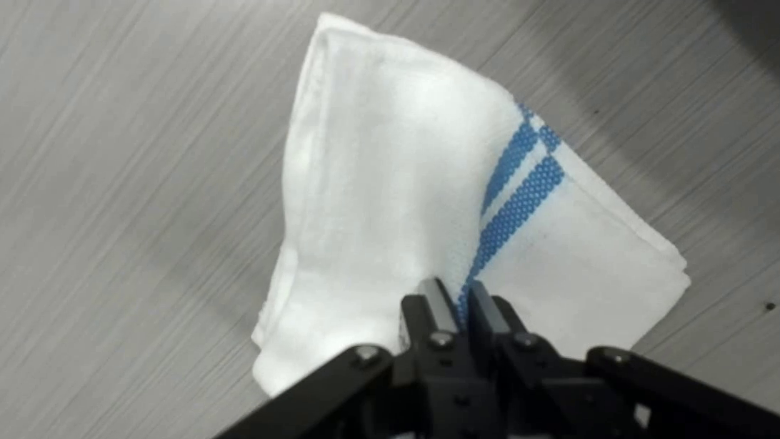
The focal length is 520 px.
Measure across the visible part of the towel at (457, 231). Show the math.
Real size ≈ 14.7 cm
Opposite edges: (283, 201), (683, 271)
Apparent size = √((683 - 283)² + (271 - 201)²) = 406 px
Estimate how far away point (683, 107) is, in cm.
18.1
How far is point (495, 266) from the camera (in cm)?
17.3
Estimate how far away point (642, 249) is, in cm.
18.1
